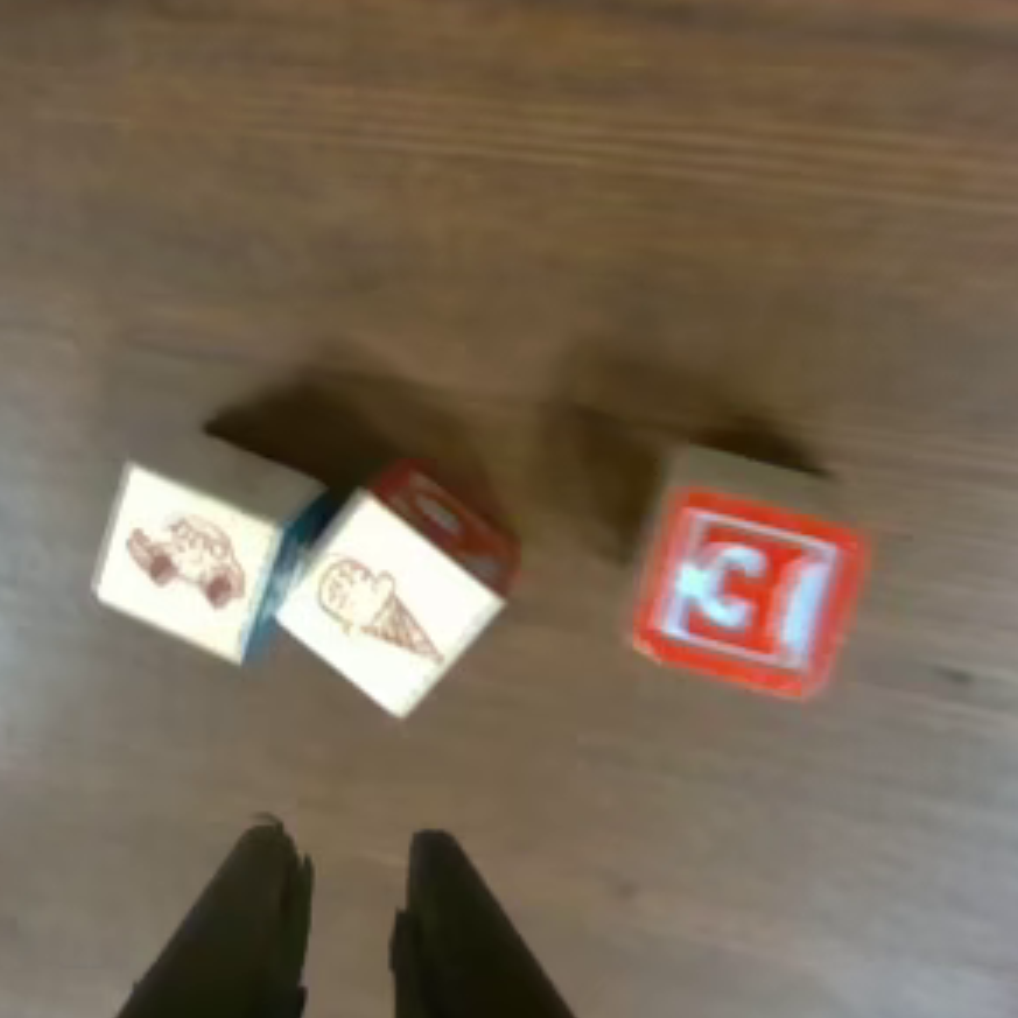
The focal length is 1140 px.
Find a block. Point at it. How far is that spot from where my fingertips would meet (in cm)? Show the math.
Where the fingertips would meet: pixel (340, 885), depth ~ 9.5 cm
Block: pixel (753, 561), depth ~ 17.9 cm
Forward = object depth - fingertip depth = 17.9 - 9.5 = 8.4 cm
Right of the fingertips ~ 6.5 cm
Down from the fingertips ~ -2.0 cm
Straight-line distance = sqrt(forward**2 + right**2 + down**2) = sqrt(8.4**2 + 6.5**2 + (-2.0)**2) = 10.8 cm
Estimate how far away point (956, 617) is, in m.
0.20
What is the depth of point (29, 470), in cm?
24.6
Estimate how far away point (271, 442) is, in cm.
22.9
